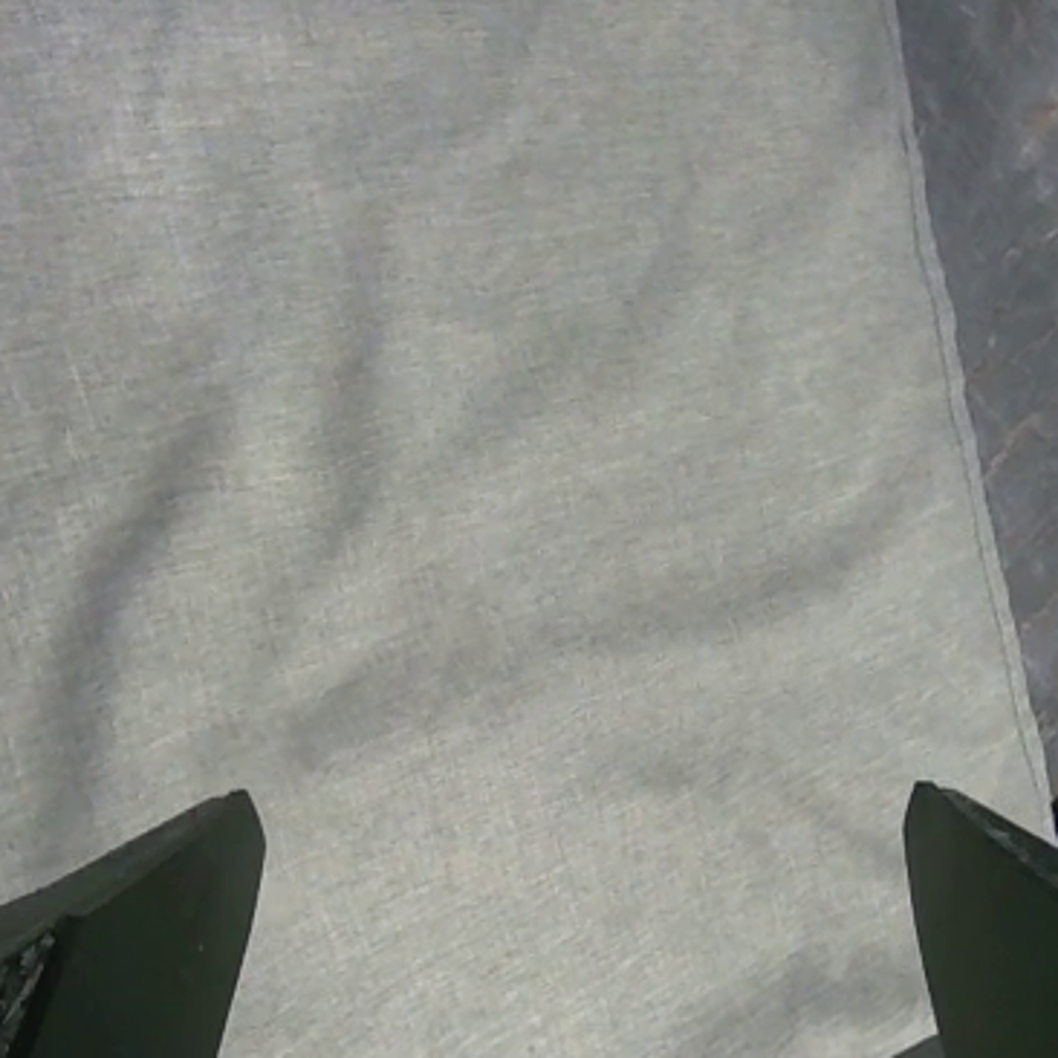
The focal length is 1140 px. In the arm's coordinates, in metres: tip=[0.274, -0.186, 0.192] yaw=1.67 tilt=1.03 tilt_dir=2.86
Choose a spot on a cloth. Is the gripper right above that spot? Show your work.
Cloth: pixel (374, 403)
Spot straight below the gripper: (225, 762)
Gap right in the image: about 0.040 m
Gap up in the image: about 0.103 m
Image right, in the arm's axes = (cos(yaw), sin(yaw)) = (cos(1.67), sin(1.67)) = (-0.099, 0.995)
Image up, in the arm's axes = (-sin(yaw), cos(yaw)) = (-0.995, -0.099)
Move = gap right * image right + gap up * image up = 0.040 * (-0.099, 0.995) + 0.103 * (-0.995, -0.099) = (-0.106, 0.030) m
Goal = tip + move = (0.274, -0.186) + (-0.106, 0.030) = (0.168, -0.156) m
Distance to move = sqrt((-0.106)^2 + 0.030^2) = 0.110 m
Lined up (within 0.02 m)? 0.110 >= 0.02, so no
